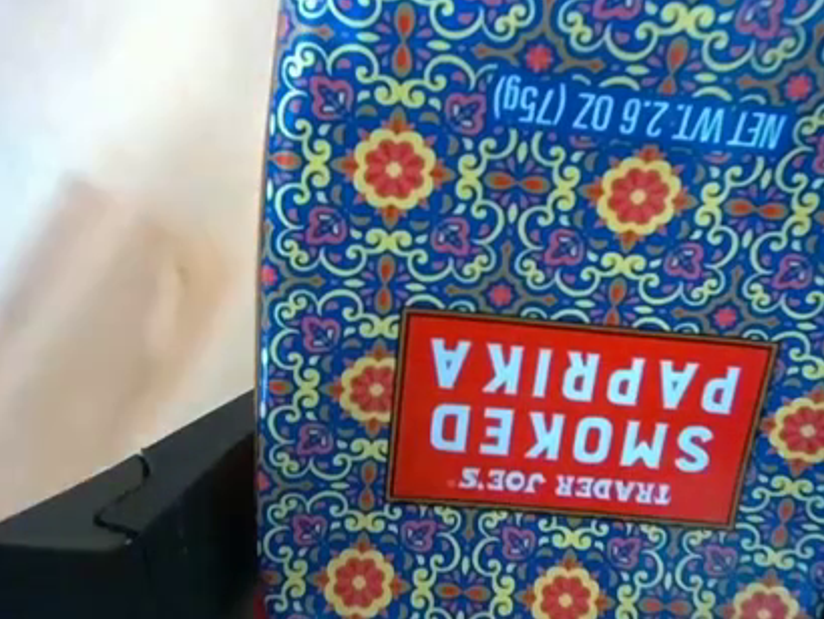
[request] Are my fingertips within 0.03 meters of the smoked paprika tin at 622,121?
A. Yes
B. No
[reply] B.
